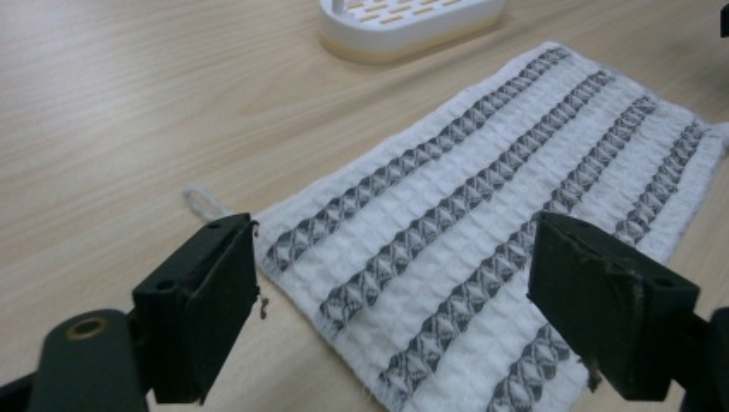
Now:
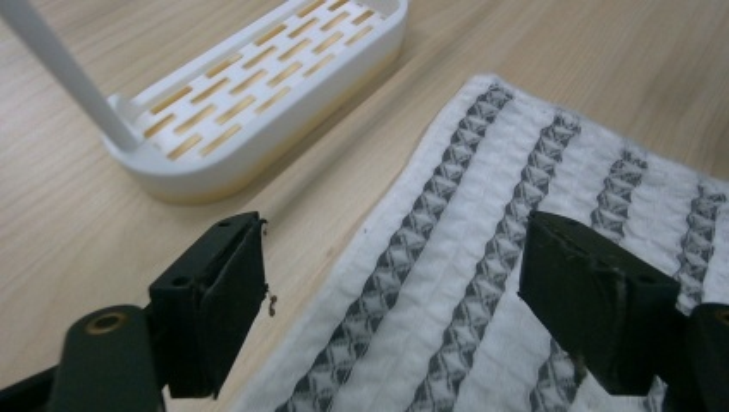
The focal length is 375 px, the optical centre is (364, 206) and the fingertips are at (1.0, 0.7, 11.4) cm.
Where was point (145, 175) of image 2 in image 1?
[341, 25]
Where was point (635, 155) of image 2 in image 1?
[651, 99]
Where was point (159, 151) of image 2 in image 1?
[353, 16]
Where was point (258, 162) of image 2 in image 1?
[407, 43]
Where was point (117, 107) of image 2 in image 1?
out of view
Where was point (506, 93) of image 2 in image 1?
[567, 52]
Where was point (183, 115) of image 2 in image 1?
[369, 5]
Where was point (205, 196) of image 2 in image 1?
[370, 54]
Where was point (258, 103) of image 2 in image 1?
[413, 10]
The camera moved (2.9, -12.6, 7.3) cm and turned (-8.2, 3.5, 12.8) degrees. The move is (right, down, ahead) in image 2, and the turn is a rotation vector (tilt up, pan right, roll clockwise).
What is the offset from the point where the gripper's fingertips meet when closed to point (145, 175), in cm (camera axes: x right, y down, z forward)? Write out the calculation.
In image 1: (341, 25)
Lens distortion: small
With the camera's turn undone = (341, 25) rotated by (8.2, -3.5, -12.8) degrees = (265, -35)
Disparity in y = -35 − 175 = -210 px
Pixels from centre = -35 − 206 = -241 px
Depth = (focal length × move down − pixels from centre × move ahead) / disparity = (375 × (-12.6) − (-241) × 7.3) / (-210) = (-4725 − (-1759.3)) / (-210) = -2965.7 / (-210) = 14.1 cm
Right of the camera = (x − centre x) × depth / focal length = (145 − 364) × 14.1 / 375 = -8.2 cm
Down from the camera = (y − centre y) × depth / focal length = (175 − 206) × 14.1 / 375 = -1.2 cm
Offset = (right, down, depth) − fingertips = (-8.2, -1.2, 14.1) − (1.0, 0.7, 11.4) = (-9.2, -1.9, 2.7) cm
If I closed now, would that point be between the fingertips? no
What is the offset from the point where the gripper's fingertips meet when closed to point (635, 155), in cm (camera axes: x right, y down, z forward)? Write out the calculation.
In image 1: (651, 99)
Lens distortion: small
With the camera's turn undone = (651, 99) rotated by (8.2, -3.5, -12.8) degrees = (596, -17)
Disparity in y = -17 − 155 = -172 px
Pixels from centre = -17 − 206 = -223 px
Depth = (focal length × move down − pixels from centre × move ahead) / disparity = (375 × (-12.6) − (-223) × 7.3) / (-172) = (-4725 − (-1627.9)) / (-172) = -3097.1 / (-172) = 18.0 cm
Right of the camera ≈ 13.2 cm
Down from the camera ≈ -2.5 cm
Offset = (right, down, depth) − fingertips = (13.2, -2.5, 18.0) − (1.0, 0.7, 11.4) = (12.2, -3.2, 6.6) cm
If I closed now, would that point be between the fingertips? no
